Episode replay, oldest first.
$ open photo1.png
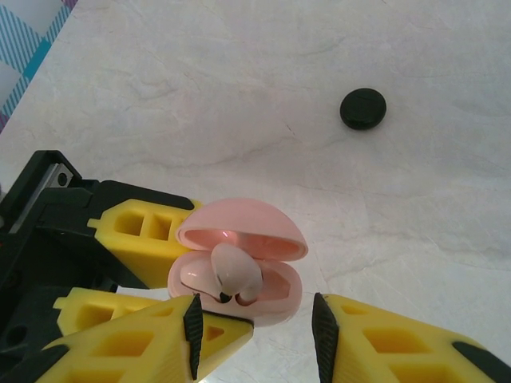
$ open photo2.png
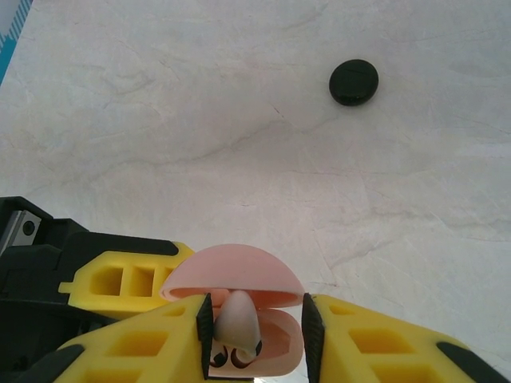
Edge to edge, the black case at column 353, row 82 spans 0.048 m.
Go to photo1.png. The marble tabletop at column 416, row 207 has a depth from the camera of 0.316 m.
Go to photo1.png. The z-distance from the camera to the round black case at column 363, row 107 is 0.345 m.
